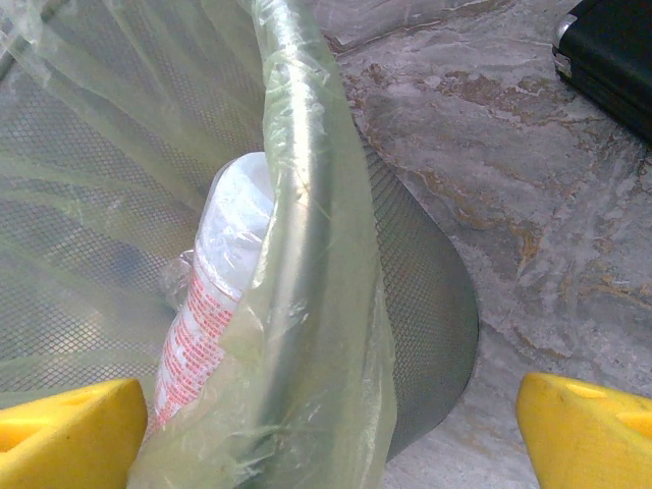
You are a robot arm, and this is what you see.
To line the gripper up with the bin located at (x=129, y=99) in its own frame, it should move 4 inches left and 2 inches up.
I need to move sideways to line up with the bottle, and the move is 1 inch to the left.
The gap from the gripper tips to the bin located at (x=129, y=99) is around 8 inches.
